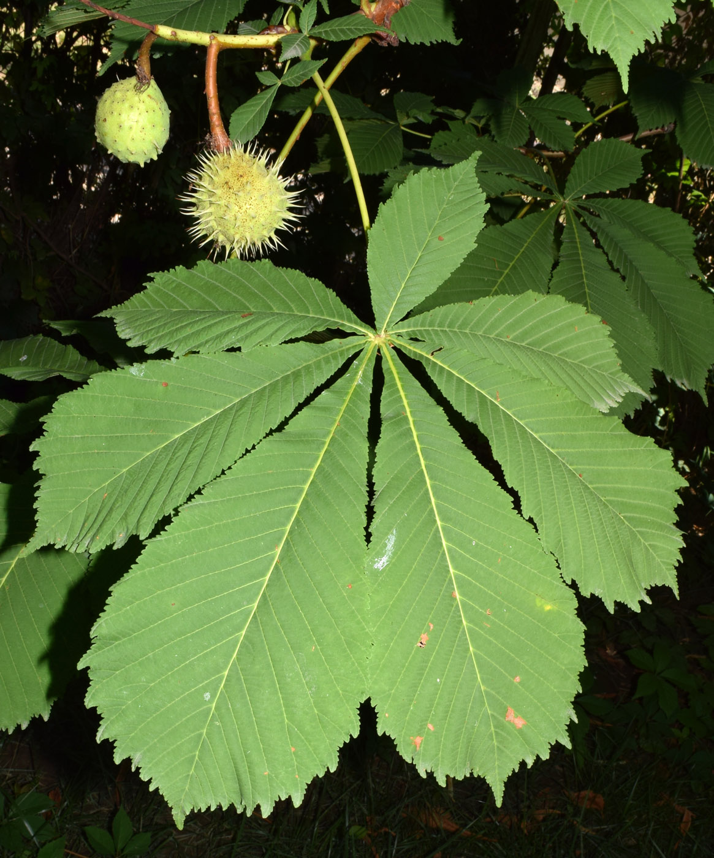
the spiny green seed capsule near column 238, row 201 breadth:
5 cm
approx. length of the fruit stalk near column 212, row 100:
5 cm
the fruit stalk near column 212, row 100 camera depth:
41 cm
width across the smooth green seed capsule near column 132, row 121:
3 cm
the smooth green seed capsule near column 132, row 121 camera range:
43 cm
